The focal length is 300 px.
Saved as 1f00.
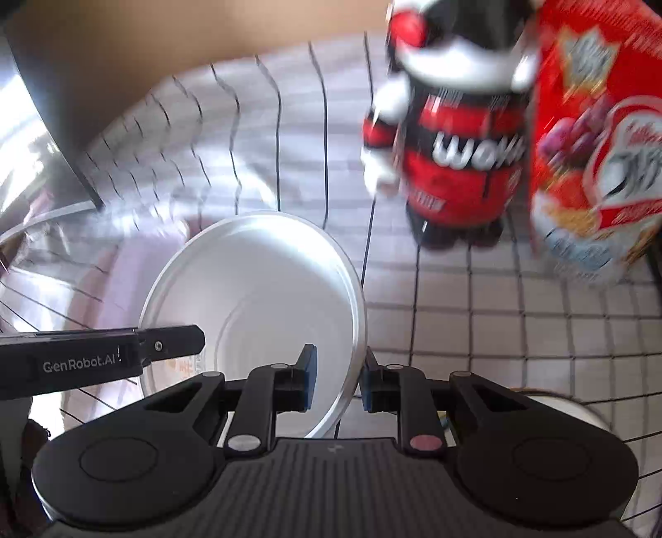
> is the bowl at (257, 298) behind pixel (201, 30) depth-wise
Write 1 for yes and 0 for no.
0
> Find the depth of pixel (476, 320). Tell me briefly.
Pixel (476, 320) sits 22.9 cm from the camera.
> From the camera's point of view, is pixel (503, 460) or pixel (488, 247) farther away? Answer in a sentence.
From the camera's viewpoint, the farther of pixel (488, 247) and pixel (503, 460) is pixel (488, 247).
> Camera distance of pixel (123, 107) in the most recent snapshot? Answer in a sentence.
From the lens, pixel (123, 107) in the most recent snapshot is about 26.6 cm away.
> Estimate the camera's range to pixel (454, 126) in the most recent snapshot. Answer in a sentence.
The camera's distance to pixel (454, 126) in the most recent snapshot comes out to 14.9 cm.
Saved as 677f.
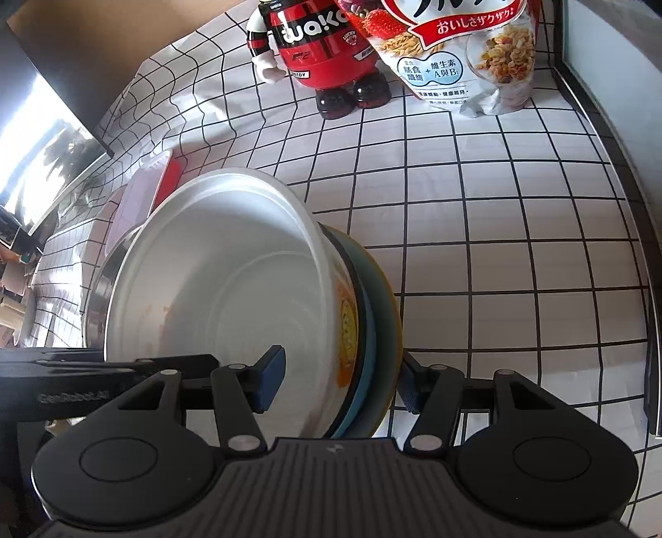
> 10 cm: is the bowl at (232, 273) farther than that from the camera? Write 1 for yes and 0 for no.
1
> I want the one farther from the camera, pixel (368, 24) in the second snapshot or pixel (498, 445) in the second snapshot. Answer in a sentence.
Checking pixel (368, 24) in the second snapshot against pixel (498, 445) in the second snapshot, the farther from the camera turns out to be pixel (368, 24) in the second snapshot.
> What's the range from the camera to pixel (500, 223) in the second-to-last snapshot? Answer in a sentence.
From the lens, pixel (500, 223) in the second-to-last snapshot is about 24.7 cm away.
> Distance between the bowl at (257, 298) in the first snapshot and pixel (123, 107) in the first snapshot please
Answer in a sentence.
The estimated distance from pixel (123, 107) in the first snapshot to the bowl at (257, 298) in the first snapshot is 33.3 cm.
